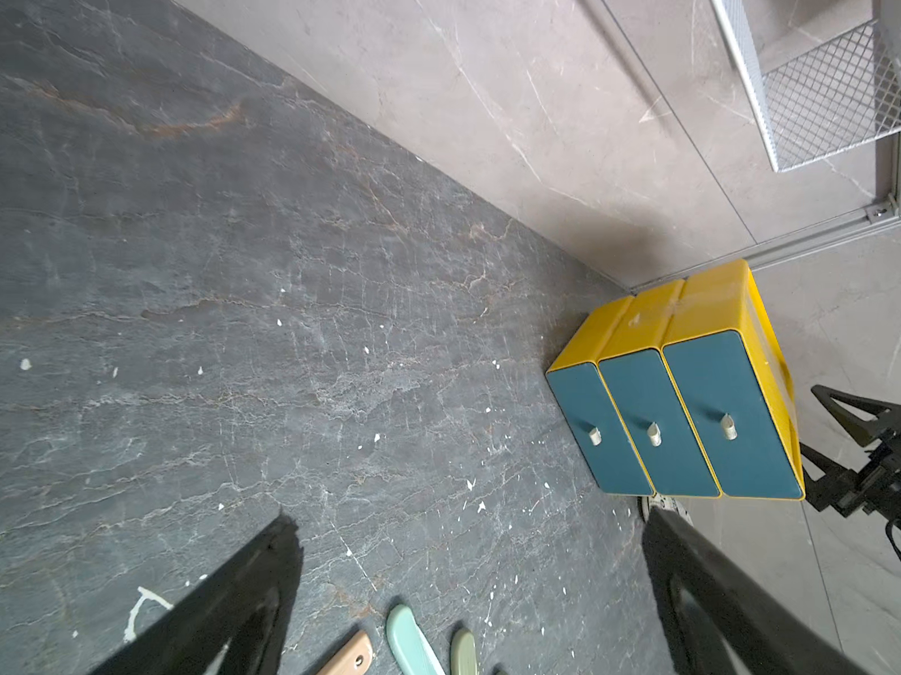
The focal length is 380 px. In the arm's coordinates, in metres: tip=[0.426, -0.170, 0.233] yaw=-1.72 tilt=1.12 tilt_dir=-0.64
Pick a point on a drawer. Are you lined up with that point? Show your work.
Drawer: at (637, 378)
Spot straight below the gripper: (233, 529)
Error right in the picture ≈ 0.341 m
Error up in the picture ≈ 0.137 m
Picture right, in the arm's axes = (cos(yaw), sin(yaw)) = (cos(-1.72), sin(-1.72)) = (-0.149, -0.989)
Picture up, in the arm's axes = (-sin(yaw), cos(yaw)) = (0.989, -0.149)
Move = error right · picture right + error up · picture up = 0.341 · (-0.149, -0.989) + 0.137 · (0.989, -0.149) = (0.085, -0.358) m
Goal = tip + move = (0.426, -0.170) + (0.085, -0.358) = (0.511, -0.528) m
Length of the move = √(0.085² + (-0.358)²) = 0.368 m
Lined up (within 0.02 m)? 0.368 ≥ 0.02, so no
